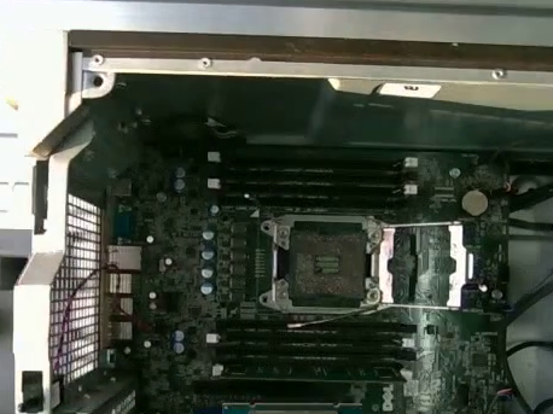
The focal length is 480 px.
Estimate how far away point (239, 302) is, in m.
0.370
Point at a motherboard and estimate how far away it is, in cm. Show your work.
Pixel: (304, 274)
Opposite edges: (110, 317), (495, 335)
Apparent size = sqrt((495 - 110)**2 + (335 - 317)**2) = 385 px
Physical size ~ 29.5 cm
Depth = focal length * physical size / apparent size = 480 * 29.5 / 385 = 36.8 cm
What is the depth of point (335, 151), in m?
0.369
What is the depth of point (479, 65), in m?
0.223
